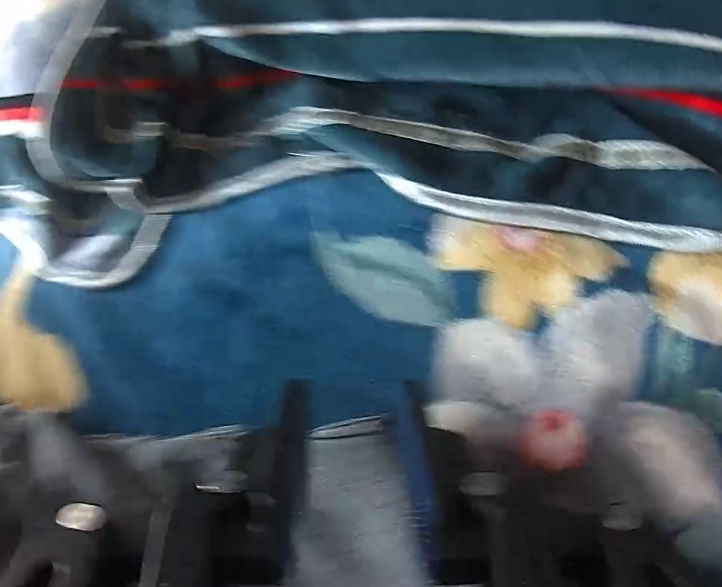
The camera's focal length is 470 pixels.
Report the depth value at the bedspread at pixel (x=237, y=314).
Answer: about 204 mm
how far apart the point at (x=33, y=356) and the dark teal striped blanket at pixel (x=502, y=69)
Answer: about 311 mm
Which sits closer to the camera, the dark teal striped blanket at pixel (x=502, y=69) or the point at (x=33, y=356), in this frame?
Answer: the dark teal striped blanket at pixel (x=502, y=69)
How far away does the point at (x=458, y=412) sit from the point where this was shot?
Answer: about 158 mm
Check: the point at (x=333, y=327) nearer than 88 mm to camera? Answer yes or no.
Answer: no
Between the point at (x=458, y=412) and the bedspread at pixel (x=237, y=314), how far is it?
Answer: about 106 mm
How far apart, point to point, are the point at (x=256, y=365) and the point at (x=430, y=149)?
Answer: about 119 mm
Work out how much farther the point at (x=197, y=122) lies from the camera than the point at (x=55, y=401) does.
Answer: about 34 mm
